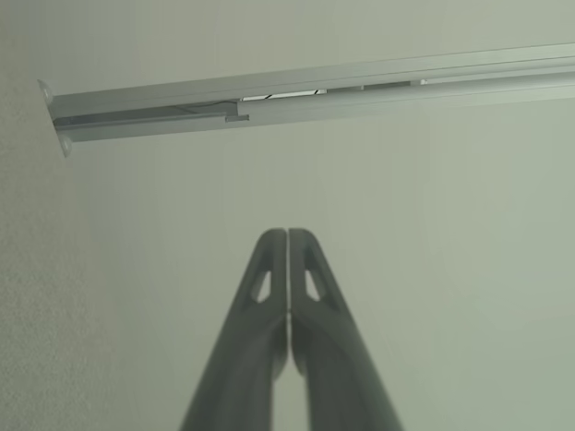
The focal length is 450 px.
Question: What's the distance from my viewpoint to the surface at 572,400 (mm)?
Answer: 1038mm

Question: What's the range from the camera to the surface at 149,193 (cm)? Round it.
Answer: 72cm

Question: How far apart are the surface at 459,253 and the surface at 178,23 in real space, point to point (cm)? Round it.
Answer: 61cm

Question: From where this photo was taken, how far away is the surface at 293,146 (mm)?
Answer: 710mm

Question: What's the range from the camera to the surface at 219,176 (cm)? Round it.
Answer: 72cm

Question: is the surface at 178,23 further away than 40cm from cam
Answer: yes

